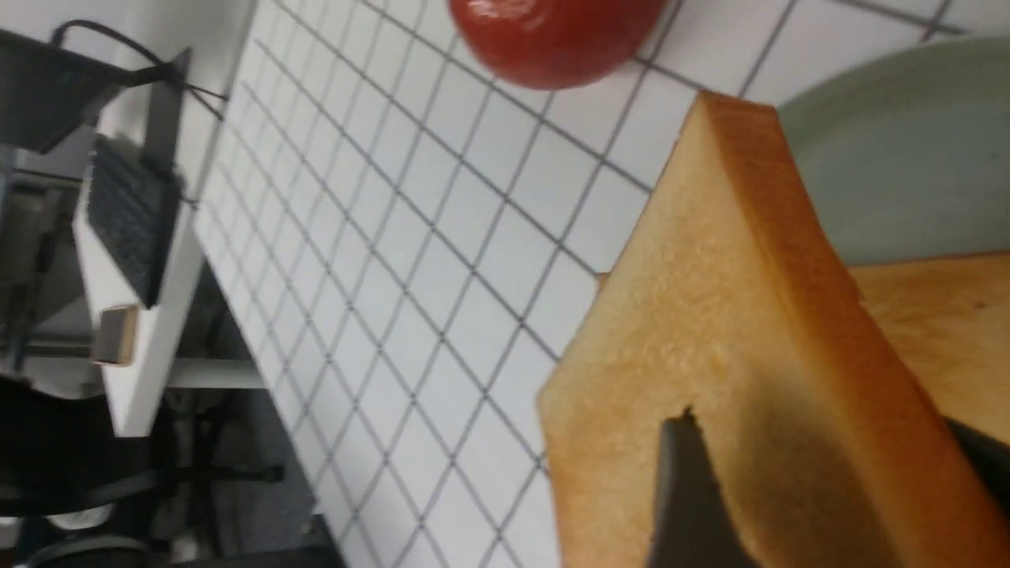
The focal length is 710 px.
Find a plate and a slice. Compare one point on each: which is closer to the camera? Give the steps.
Plate: at (895, 128), depth ≈ 21.0 cm
Slice: at (727, 332), depth ≈ 11.7 cm
Comparison: 11.7 < 21.0
Answer: slice
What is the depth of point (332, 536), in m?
0.470
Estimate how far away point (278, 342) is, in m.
0.588
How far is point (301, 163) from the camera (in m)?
0.600
